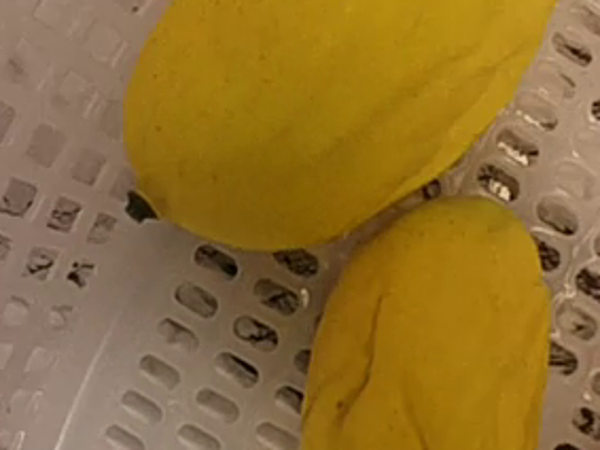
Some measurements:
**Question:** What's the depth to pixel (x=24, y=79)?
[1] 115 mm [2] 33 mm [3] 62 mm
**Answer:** 1

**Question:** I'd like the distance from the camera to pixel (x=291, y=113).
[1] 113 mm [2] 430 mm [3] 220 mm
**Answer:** 1

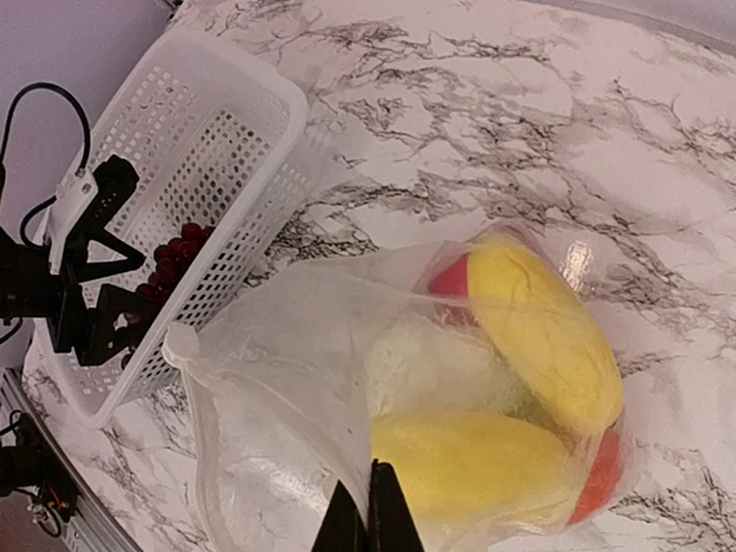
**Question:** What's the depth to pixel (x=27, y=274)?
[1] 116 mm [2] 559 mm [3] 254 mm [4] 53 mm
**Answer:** 3

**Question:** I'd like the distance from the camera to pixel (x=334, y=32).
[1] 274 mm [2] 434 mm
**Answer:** 2

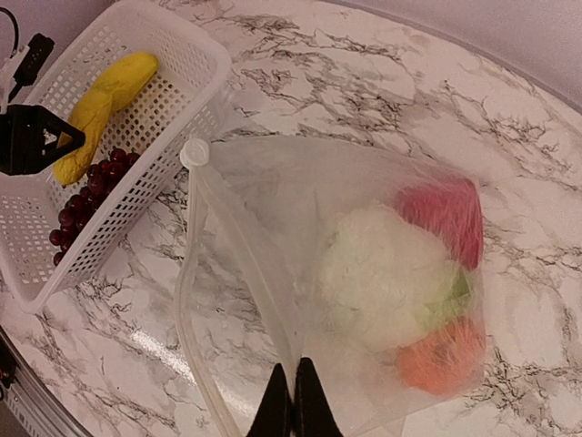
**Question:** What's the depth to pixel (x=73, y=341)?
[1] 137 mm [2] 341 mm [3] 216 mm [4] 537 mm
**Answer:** 2

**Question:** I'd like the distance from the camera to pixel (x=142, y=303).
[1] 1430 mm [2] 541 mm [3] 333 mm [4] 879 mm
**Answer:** 3

